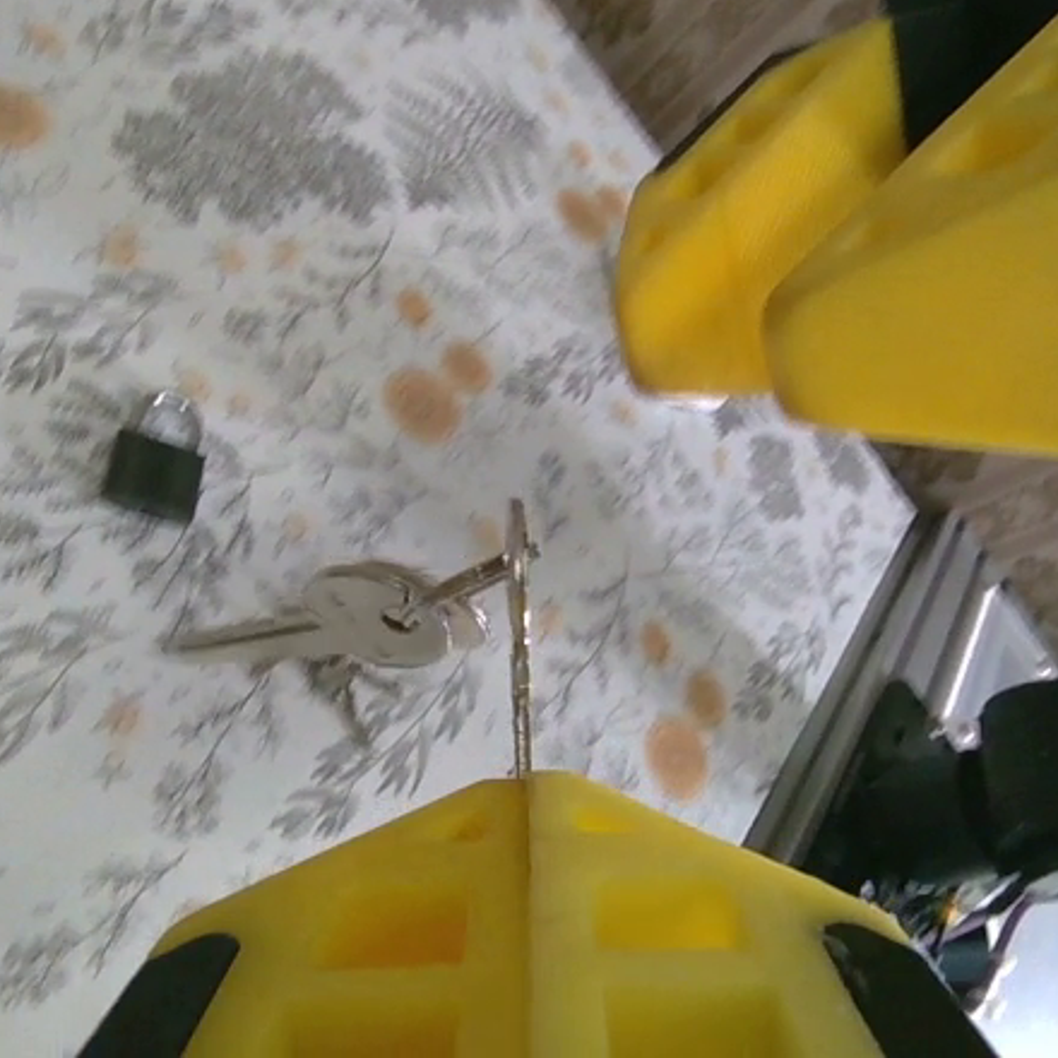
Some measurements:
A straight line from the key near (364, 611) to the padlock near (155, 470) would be 0.089 m long.
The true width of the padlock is 0.031 m.
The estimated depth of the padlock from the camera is 0.325 m.
